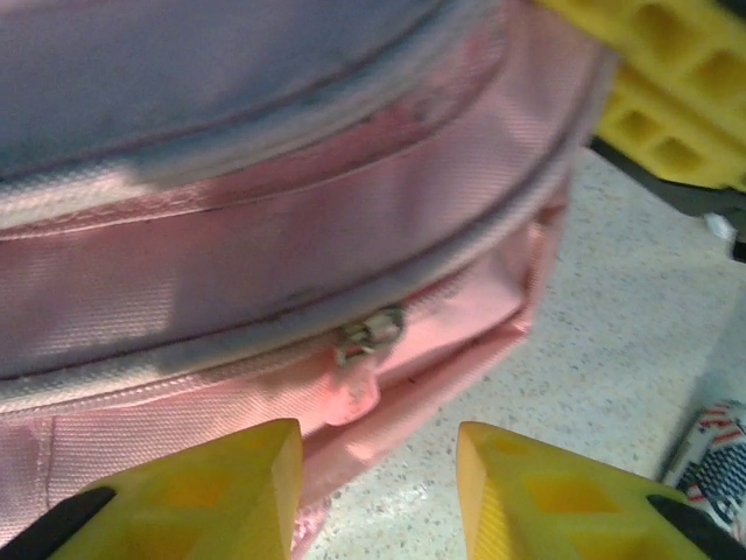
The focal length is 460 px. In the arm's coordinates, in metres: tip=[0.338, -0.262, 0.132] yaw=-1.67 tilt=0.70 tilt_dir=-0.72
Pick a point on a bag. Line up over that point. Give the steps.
Bag: pixel (291, 233)
Where the gripper would land: (347, 427)
Offset right in the image ≈ -0.022 m
Offset up in the image ≈ 0.040 m
Image right, in the arm's axes = (cos(yaw), sin(yaw)) = (cos(-1.67), sin(-1.67)) = (-0.099, -0.995)
Image up, in the arm's axes = (-sin(yaw), cos(yaw)) = (0.995, -0.099)
Move = offset right × image right + offset up × image up = -0.022 × (-0.099, -0.995) + 0.040 × (0.995, -0.099) = (0.042, 0.018) m
New position = tip + move = (0.338, -0.262) + (0.042, 0.018) = (0.380, -0.244) m
Distance to move = √(0.042² + 0.018²) = 0.046 m
Already lined up (within 0.02 m)? 0.046 ≥ 0.02, so no
